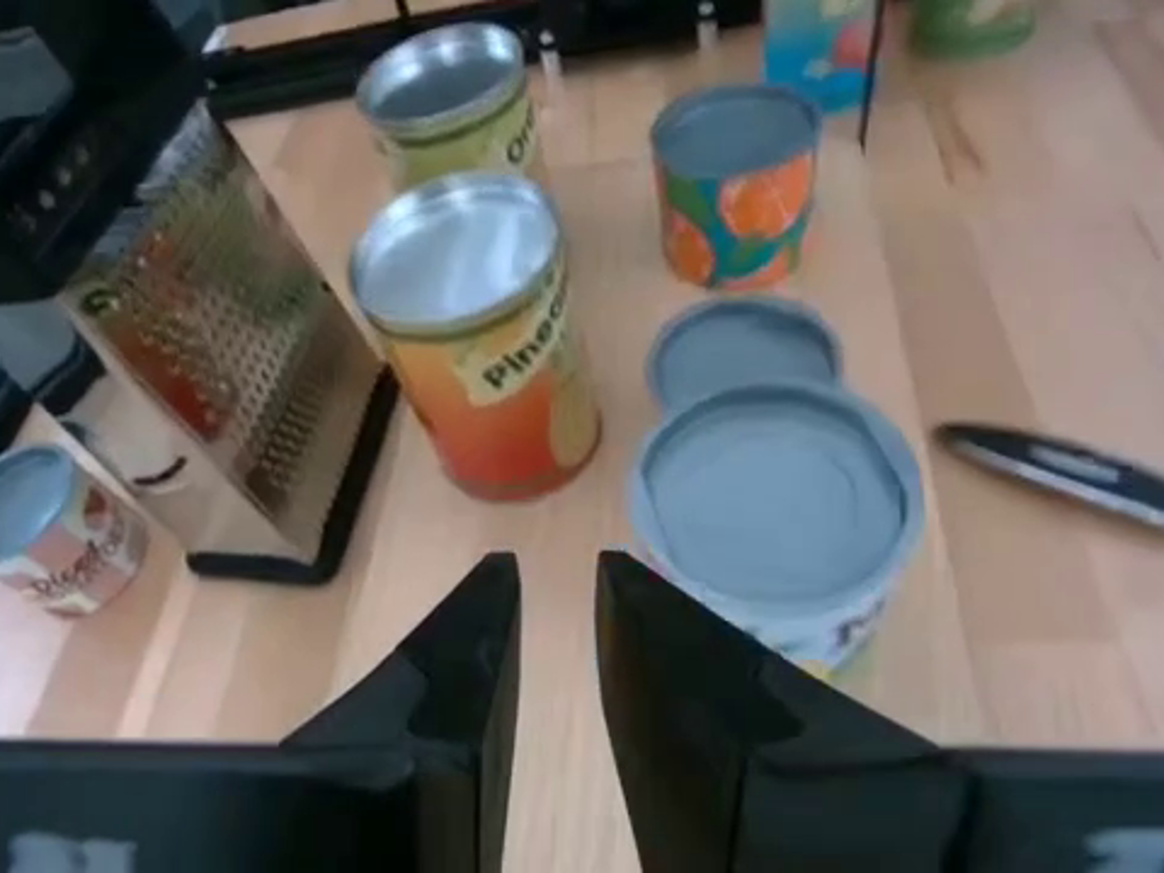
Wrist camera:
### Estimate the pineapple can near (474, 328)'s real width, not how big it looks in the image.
Approximately 5.5 centimetres

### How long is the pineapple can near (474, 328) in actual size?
Approximately 11.3 centimetres

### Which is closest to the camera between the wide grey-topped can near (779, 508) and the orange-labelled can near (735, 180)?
The wide grey-topped can

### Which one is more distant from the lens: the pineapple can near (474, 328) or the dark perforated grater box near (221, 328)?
The dark perforated grater box

